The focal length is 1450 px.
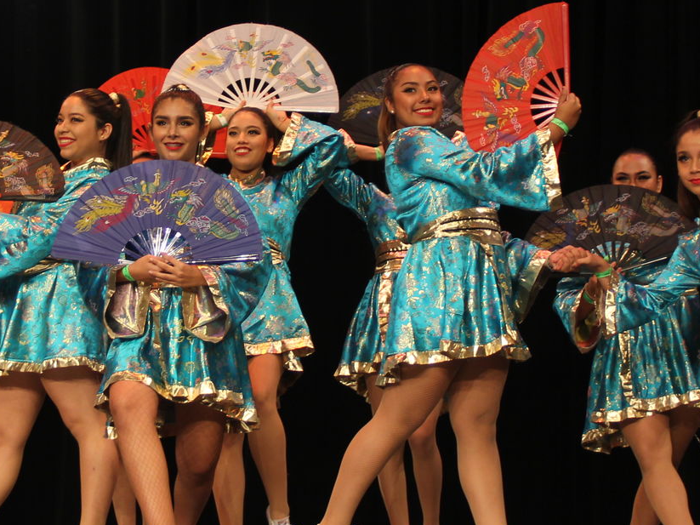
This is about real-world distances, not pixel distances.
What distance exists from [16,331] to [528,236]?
1673 mm

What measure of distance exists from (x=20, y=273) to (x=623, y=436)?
197 centimetres

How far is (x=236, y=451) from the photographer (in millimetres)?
4826

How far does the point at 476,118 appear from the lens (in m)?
4.39

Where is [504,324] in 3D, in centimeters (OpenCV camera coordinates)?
(43, 17, 412)

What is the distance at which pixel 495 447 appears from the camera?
4.11m

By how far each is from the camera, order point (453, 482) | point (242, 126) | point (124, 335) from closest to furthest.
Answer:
point (124, 335)
point (242, 126)
point (453, 482)

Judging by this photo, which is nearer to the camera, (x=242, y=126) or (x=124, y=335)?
(x=124, y=335)

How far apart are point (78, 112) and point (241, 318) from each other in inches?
37.4

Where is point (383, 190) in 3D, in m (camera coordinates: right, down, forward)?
(0.14, -0.30, 6.02)

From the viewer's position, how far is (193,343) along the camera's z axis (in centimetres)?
407

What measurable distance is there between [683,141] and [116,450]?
78.8 inches

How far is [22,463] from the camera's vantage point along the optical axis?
5884 millimetres

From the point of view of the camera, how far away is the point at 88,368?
440cm

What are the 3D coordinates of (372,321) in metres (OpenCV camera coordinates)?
(0.07, 0.18, 4.50)

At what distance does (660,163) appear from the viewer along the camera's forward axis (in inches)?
224

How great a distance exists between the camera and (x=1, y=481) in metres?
4.45

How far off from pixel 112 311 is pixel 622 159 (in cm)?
196

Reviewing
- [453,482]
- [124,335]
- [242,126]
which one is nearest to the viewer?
[124,335]

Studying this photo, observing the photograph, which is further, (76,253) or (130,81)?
(130,81)

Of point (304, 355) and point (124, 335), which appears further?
point (304, 355)

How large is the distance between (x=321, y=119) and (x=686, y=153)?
1995 mm

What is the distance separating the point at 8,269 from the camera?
174 inches
